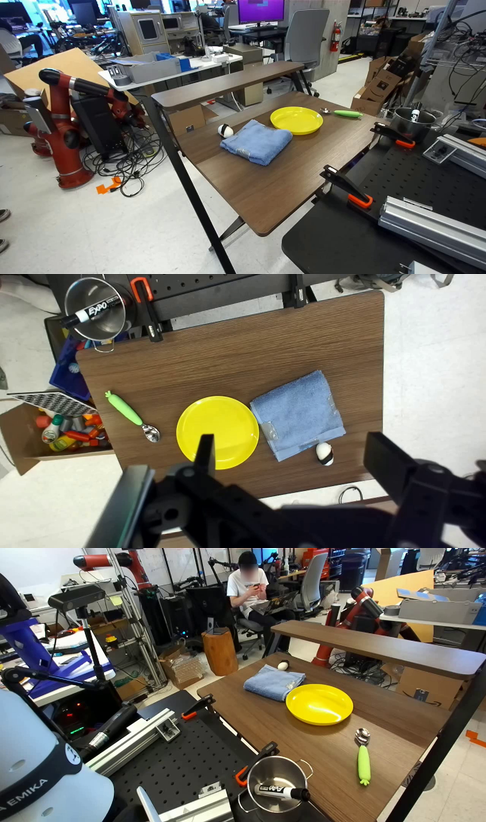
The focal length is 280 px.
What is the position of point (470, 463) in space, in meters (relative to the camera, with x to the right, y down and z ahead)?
(1.281, 0.290, 1.574)

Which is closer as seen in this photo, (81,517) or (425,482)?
(425,482)

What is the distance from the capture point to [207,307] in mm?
547

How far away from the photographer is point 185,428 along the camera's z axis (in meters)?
0.63

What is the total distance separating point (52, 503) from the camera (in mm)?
1585

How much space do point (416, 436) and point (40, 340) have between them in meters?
1.89

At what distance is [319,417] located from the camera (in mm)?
619

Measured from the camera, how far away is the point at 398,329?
128.5cm

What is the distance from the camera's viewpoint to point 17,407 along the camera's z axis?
45.11 inches

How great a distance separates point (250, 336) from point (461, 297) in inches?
48.02

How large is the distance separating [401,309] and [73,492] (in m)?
1.92

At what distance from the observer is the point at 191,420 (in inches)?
24.68

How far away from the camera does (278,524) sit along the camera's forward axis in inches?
3.16

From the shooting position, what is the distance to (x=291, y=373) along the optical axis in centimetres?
60.1

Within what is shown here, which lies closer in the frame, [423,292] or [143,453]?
[143,453]

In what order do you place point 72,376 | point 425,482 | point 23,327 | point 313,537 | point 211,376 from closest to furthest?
point 313,537 < point 425,482 < point 211,376 < point 72,376 < point 23,327

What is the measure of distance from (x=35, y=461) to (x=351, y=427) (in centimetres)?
132.6

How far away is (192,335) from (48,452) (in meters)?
1.12

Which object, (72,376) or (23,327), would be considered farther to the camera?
(23,327)

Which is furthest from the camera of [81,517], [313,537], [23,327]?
[81,517]

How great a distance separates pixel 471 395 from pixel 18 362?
218.4cm

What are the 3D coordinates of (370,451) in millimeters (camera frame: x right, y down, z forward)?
(71, 22, 157)

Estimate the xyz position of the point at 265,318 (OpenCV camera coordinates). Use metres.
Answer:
(0.043, -0.187, 0.559)
